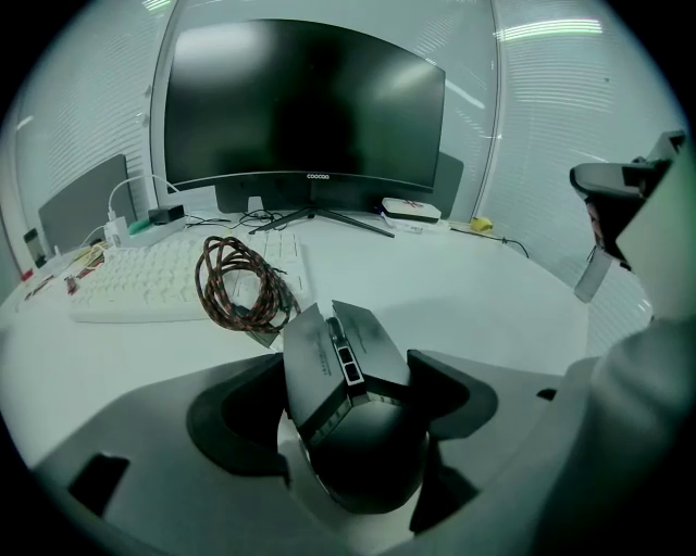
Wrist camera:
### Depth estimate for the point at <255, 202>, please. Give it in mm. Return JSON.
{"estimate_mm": 379}

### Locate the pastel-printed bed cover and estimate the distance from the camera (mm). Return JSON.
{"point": null, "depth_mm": null}

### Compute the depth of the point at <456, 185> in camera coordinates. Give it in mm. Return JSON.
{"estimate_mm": 517}

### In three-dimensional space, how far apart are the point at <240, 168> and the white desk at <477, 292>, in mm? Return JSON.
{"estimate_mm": 457}

